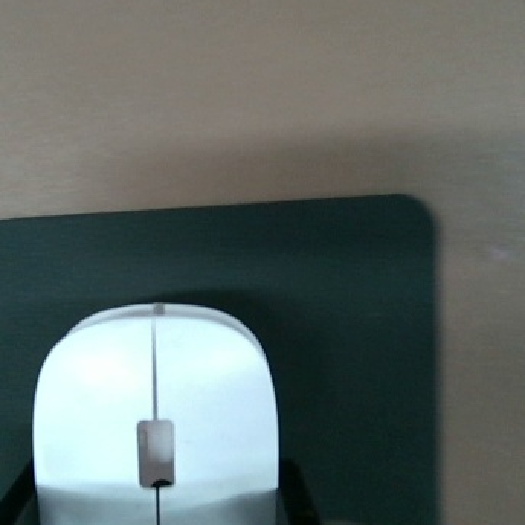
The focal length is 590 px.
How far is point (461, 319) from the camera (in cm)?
16.7
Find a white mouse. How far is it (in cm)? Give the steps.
Location: (156, 406)
Edge pixels: (35, 473), (276, 473)
Apparent size = 276 - 35 = 241 px
Actual size ≈ 5.8 cm
Depth = focal length × actual size / apparent size = 590 × 5.8 / 241 = 14.2 cm
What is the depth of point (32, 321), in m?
0.168
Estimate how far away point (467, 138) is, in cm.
16.1
